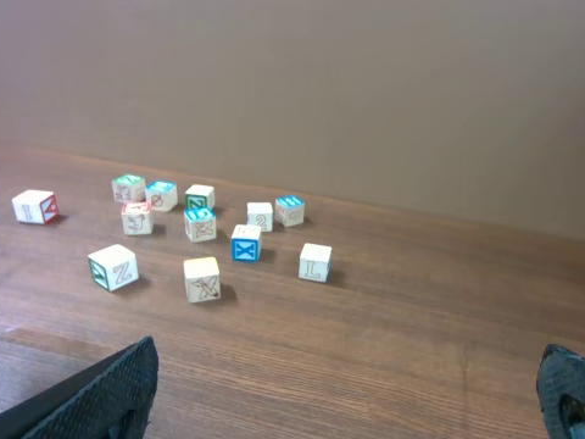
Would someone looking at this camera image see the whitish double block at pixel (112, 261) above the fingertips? Yes.
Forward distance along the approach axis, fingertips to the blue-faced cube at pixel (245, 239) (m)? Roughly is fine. ~0.32 m.
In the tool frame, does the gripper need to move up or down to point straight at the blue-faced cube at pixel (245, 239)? Down.
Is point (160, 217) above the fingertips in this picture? Yes.
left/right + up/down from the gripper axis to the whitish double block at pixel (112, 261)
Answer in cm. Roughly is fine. Left 22 cm, down 12 cm.
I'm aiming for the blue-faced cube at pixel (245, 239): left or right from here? Left.
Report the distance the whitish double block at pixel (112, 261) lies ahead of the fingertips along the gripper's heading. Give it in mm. ~247 mm.
